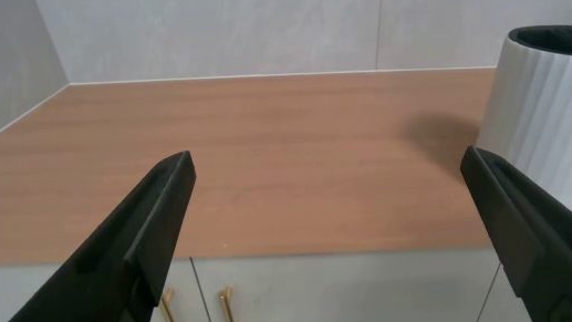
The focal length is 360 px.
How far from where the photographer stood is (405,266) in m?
0.44

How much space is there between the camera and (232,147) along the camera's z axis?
60.3 centimetres

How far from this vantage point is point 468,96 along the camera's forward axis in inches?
29.24

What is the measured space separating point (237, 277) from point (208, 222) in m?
0.08

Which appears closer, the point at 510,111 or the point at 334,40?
the point at 510,111

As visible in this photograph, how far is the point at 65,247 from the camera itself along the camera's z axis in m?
0.43

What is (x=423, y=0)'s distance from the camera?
0.82m

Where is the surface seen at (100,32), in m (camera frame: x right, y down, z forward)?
(-0.428, -0.296, 0.865)

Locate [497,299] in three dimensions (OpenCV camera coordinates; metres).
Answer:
(0.300, 0.196, 0.483)

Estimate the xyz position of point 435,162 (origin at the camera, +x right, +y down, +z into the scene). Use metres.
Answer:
(0.226, 0.002, 0.531)

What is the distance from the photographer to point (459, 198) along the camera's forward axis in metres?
0.45

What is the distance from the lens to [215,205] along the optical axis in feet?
1.56

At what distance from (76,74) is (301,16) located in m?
0.57

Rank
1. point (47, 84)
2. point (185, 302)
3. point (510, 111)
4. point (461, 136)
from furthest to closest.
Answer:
point (47, 84) > point (461, 136) > point (185, 302) > point (510, 111)

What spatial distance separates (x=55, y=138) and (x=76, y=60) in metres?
0.32

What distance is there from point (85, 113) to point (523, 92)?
30.24 inches

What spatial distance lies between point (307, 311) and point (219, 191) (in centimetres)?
20.8

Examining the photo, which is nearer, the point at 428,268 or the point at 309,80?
the point at 428,268

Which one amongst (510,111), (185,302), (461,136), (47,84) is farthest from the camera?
(47,84)

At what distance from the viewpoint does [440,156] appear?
54.3 cm

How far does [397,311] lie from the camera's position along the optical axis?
0.50 m

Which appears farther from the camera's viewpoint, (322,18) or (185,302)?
(322,18)

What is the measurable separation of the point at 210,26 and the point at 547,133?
72.1 centimetres
